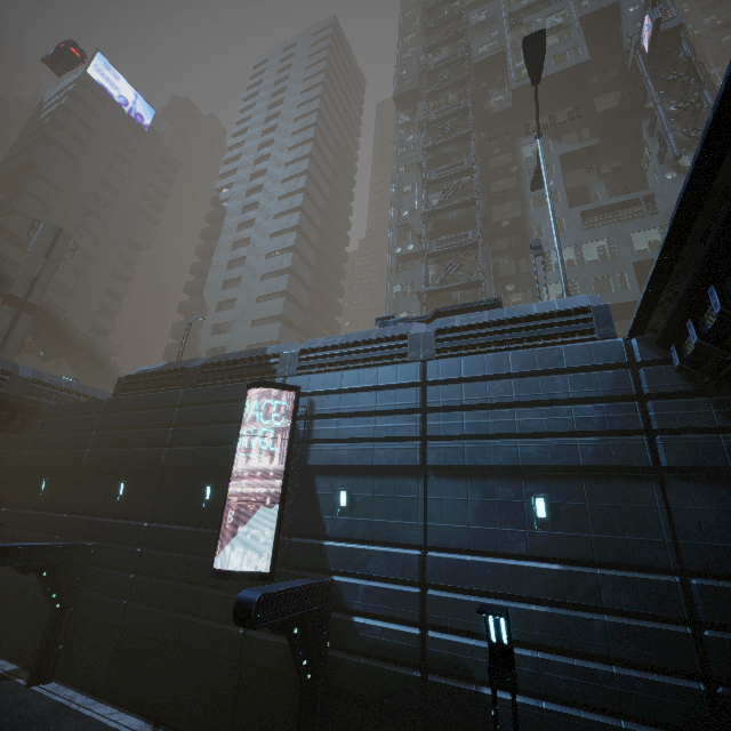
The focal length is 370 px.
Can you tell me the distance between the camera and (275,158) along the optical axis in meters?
50.1

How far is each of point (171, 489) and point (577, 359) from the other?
1643 cm

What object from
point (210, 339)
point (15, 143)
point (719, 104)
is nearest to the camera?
point (719, 104)

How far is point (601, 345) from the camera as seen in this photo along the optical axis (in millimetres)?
10594

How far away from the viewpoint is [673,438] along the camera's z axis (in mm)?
9094

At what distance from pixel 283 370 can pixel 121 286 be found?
170 feet

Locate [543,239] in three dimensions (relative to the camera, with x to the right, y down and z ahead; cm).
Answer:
(1386, -985, 2853)

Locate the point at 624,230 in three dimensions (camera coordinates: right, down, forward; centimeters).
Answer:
(1849, -967, 2612)

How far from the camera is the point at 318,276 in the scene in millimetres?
47375

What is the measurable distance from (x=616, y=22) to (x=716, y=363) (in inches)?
1609

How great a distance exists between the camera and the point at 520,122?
3406 centimetres

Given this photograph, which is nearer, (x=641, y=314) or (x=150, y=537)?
(x=641, y=314)

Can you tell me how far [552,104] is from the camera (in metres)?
32.9

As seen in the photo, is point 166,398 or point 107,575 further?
point 166,398

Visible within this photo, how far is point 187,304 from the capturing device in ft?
149

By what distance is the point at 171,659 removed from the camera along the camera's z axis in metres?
12.8

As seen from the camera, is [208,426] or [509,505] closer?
[509,505]

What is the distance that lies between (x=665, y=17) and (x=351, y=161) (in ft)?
133

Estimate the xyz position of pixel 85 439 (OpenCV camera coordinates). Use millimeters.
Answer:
(-14996, 3940, 19547)

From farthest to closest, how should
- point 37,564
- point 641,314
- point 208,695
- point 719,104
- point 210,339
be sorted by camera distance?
point 210,339, point 37,564, point 208,695, point 641,314, point 719,104

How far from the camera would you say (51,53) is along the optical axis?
33750mm

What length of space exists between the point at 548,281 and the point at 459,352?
60.7ft

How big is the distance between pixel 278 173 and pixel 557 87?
32.8 metres
